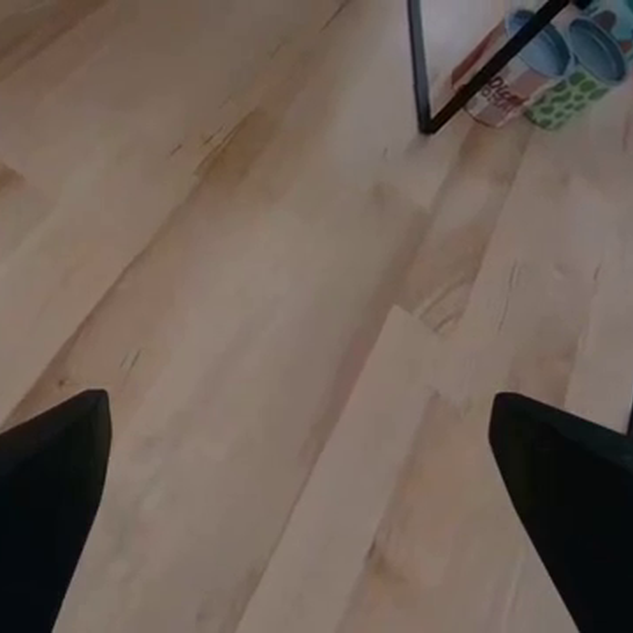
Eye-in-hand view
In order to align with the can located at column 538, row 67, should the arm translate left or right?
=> Right
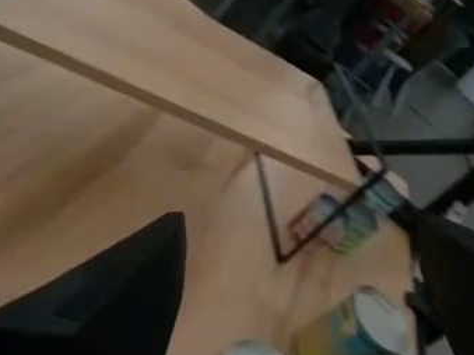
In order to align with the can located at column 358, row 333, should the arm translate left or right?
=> Right
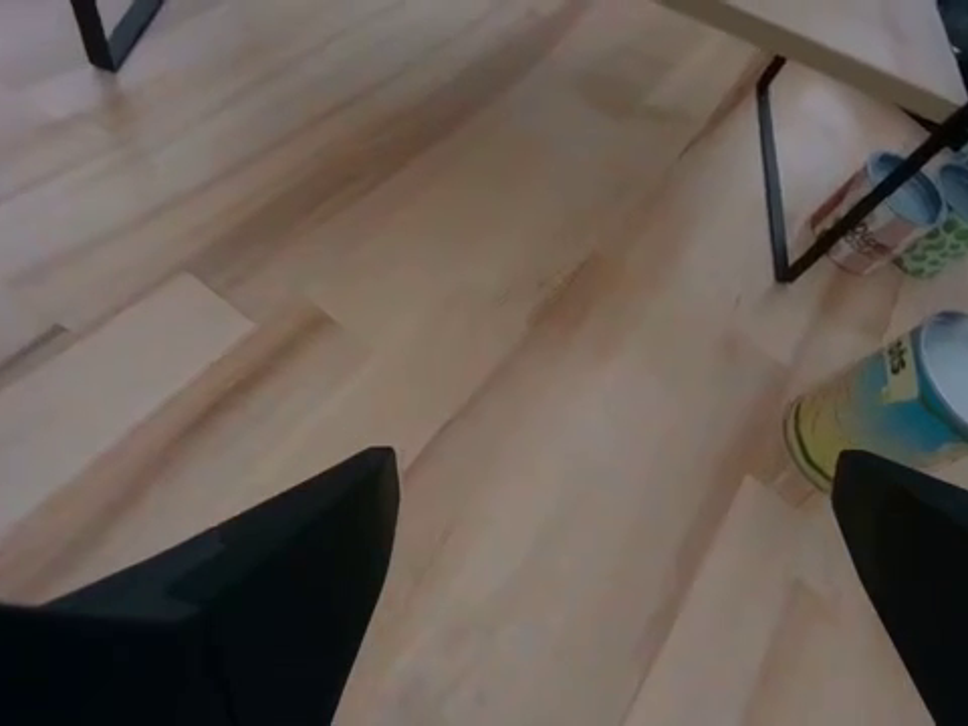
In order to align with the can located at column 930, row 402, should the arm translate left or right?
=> Right
